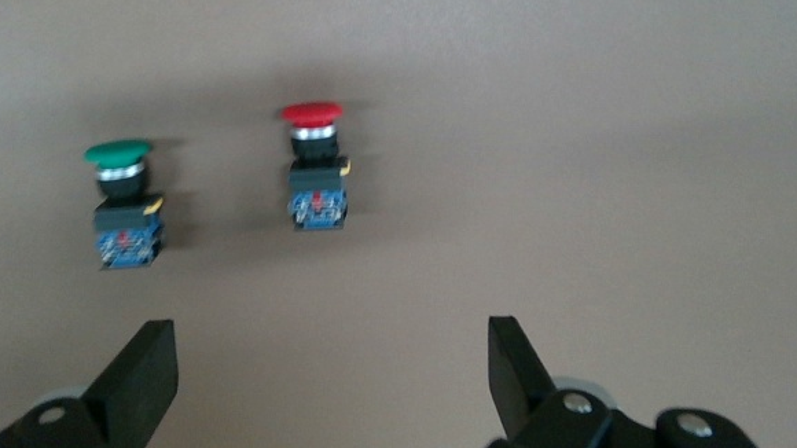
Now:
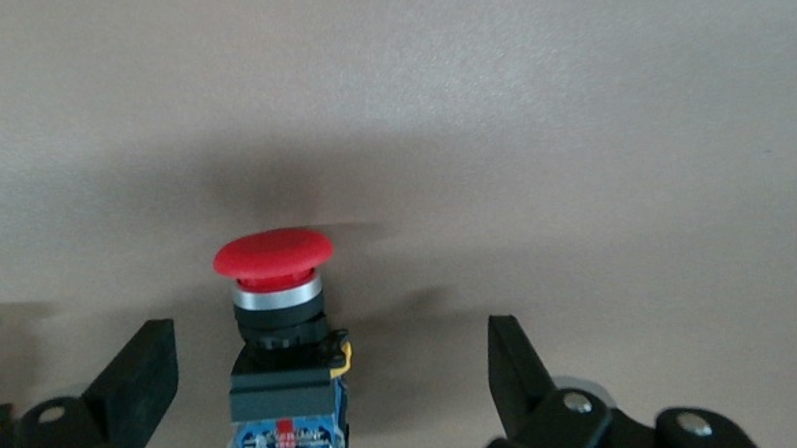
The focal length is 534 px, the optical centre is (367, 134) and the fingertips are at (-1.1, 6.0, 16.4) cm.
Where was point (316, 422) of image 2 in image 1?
[332, 194]
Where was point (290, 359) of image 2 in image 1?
[320, 163]
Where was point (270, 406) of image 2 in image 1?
[309, 184]
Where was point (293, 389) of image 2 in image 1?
[321, 177]
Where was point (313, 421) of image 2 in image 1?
[331, 193]
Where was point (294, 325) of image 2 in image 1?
[322, 147]
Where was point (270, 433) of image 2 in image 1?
[309, 199]
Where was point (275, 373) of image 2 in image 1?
[312, 169]
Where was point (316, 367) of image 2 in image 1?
[333, 168]
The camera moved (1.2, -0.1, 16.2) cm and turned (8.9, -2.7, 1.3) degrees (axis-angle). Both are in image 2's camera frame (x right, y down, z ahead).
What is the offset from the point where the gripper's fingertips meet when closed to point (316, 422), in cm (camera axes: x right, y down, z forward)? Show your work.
In image 1: (332, 194)
Lens distortion: small
Without the rotation = (332, 194) rotated by (-8.9, 2.7, -1.3) degrees = (359, 281)
Parallax in y = 281 - 422 = -141 px
Pixels from centre = 281 - 134 = 147 px
Depth = (focal length × move down - pixels from centre × move ahead) / parallax = (534 × (-0.1) - 147 × 16.2) / (-141) = (-53.4 - 2381.4) / (-141) = -2434.8 / (-141) = 17.3 cm
Right of the camera = (x - centre x) × depth / focal length = (316 - 367) × 17.3 / 534 = -1.7 cm
Down from the camera = (y - centre y) × depth / focal length = (422 - 134) × 17.3 / 534 = 9.3 cm
Offset = (right, down, depth) - fingertips = (-1.7, 9.3, 17.3) - (-1.1, 6.0, 16.4) = (-0.6, 3.3, 0.9) cm
Between the fingers? no
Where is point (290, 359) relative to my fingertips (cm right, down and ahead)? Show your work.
In image 1: (320, 163)
Lens distortion: small
Without the rotation = (320, 163) rotated by (-8.9, 2.7, -1.3) degrees = (346, 248)
Parallax in y = 248 - 359 = -111 px
Pixels from centre = 248 - 134 = 114 px
Depth = (focal length × move down - pixels from centre × move ahead) / parallax = (534 × (-0.1) - 114 × 16.2) / (-111) = (-53.4 - 1846.8) / (-111) = -1900.2 / (-111) = 17.1 cm
Right of the camera = (x - centre x) × depth / focal length = (290 - 367) × 17.1 / 534 = -2.5 cm
Down from the camera = (y - centre y) × depth / focal length = (359 - 134) × 17.1 / 534 = 7.2 cm
Offset = (right, down, depth) - fingertips = (-2.5, 7.2, 17.1) - (-1.1, 6.0, 16.4) = (-1.4, 1.2, 0.7) cm
Between the fingers? maybe
